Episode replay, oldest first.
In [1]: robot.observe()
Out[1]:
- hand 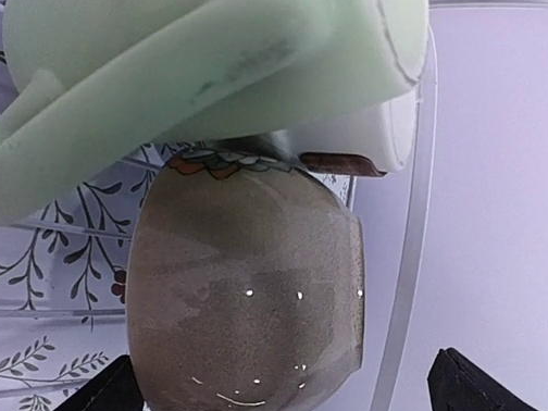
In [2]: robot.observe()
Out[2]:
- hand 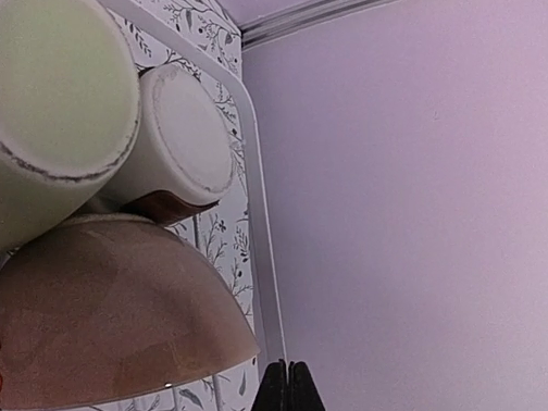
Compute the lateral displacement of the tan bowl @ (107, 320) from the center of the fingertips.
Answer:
left 2.1 inches
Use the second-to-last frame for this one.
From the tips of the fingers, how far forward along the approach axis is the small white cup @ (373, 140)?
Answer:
2.2 inches
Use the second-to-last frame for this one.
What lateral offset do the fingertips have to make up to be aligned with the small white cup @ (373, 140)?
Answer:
right 1.2 inches
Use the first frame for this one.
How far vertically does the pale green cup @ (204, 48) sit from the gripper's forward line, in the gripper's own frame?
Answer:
up 3.3 inches
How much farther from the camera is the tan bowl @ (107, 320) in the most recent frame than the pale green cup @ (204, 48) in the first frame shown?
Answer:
2.0 inches
